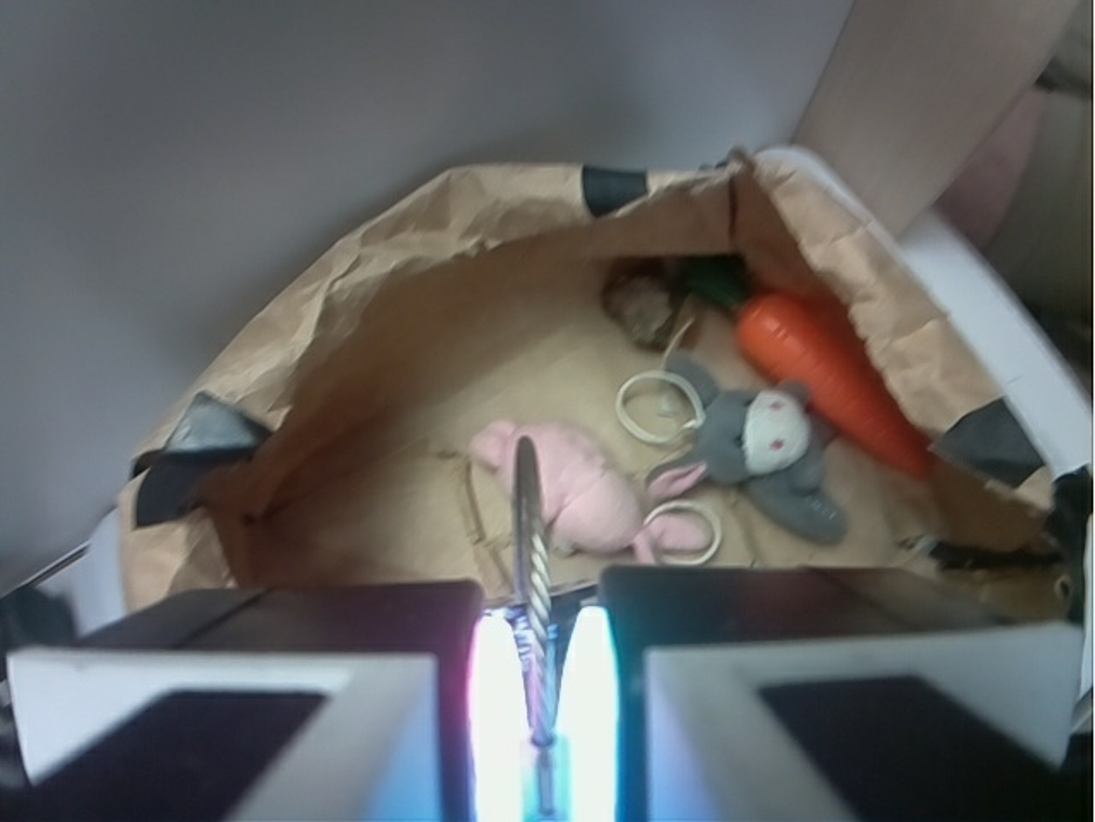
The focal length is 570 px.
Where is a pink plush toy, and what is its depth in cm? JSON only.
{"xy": [591, 506], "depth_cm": 21.7}
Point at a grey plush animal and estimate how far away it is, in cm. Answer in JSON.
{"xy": [765, 449], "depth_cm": 20.8}
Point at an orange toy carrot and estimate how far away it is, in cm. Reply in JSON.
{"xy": [784, 338], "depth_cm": 22.8}
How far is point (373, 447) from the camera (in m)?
0.259
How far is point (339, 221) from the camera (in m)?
0.196
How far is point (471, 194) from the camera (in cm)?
18.1
